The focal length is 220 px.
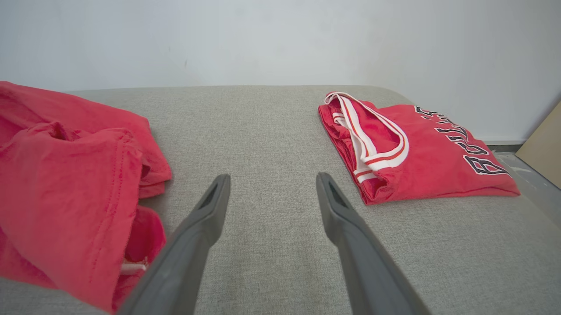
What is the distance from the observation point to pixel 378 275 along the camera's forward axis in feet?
0.201

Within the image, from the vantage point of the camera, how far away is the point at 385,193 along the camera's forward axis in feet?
0.614

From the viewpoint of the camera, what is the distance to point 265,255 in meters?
0.168

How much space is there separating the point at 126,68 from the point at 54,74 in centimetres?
19.3

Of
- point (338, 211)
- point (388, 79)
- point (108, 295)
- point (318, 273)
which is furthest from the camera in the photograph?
point (388, 79)

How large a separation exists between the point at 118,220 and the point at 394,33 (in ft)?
2.394

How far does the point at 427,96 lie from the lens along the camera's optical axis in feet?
2.308

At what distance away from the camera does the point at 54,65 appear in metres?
0.513

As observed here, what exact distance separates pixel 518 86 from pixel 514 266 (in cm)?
93.1

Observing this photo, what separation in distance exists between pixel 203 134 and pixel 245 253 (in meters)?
0.165

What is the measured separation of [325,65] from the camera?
0.605 meters

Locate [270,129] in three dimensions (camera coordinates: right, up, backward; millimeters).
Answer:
(-14, 60, -285)

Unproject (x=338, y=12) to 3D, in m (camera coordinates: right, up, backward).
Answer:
(0.142, 0.408, -0.526)

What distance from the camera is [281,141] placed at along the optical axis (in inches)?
10.50

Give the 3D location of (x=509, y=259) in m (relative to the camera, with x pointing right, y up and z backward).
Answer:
(0.200, -0.075, -0.177)

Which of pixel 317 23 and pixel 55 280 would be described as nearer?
pixel 55 280

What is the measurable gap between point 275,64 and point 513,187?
554 mm

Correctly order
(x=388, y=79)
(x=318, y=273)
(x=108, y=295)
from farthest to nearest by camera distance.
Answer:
1. (x=388, y=79)
2. (x=318, y=273)
3. (x=108, y=295)

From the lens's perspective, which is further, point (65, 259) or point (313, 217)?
point (313, 217)

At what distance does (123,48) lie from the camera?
1.697ft

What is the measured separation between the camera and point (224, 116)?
1.010ft

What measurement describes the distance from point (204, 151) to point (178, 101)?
155 millimetres
